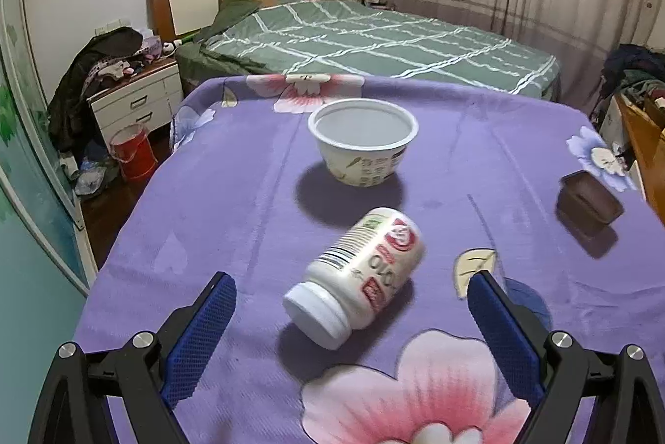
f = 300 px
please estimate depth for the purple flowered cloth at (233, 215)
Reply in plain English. The depth is 23.9 centimeters.
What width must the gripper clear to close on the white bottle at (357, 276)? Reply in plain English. I'd put it at 4.5 centimeters.
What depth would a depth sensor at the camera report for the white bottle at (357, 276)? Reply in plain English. 15.0 centimeters or so.
